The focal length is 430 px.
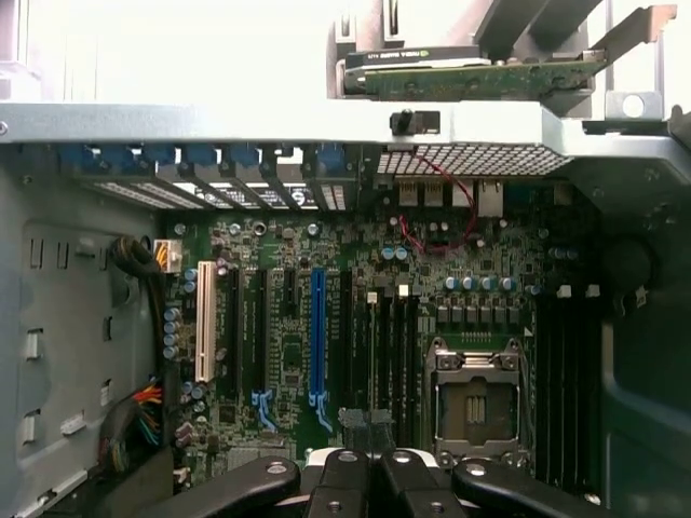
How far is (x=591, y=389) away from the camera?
0.309 metres

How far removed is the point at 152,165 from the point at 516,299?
25.7 cm

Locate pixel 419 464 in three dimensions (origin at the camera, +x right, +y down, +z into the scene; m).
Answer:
(0.017, 0.046, 0.096)

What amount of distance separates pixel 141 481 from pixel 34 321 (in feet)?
0.385

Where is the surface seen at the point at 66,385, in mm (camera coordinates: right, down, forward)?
(-147, 65, 223)

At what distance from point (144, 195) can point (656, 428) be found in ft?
1.130

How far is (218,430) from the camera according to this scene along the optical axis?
315 millimetres

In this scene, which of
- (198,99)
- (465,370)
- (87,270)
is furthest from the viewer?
(198,99)

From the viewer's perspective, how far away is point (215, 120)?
6.67 inches

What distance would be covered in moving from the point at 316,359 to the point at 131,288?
0.135 metres

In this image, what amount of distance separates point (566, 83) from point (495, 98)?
1.81 inches

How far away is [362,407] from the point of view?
1.025ft

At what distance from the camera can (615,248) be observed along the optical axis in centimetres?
29.0

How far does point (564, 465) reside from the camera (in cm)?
30.6

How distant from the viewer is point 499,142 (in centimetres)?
16.8

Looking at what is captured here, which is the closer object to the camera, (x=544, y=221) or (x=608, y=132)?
(x=608, y=132)

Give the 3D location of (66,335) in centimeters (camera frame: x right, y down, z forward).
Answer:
(-14.7, 3.8, 22.2)

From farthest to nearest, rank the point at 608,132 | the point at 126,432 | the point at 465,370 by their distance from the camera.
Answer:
the point at 465,370 → the point at 126,432 → the point at 608,132

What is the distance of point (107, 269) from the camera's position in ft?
0.846

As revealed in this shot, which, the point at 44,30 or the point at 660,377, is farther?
the point at 44,30

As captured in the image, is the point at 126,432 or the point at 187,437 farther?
the point at 187,437

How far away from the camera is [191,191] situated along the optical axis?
0.255 meters

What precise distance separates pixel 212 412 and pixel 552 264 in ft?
0.906
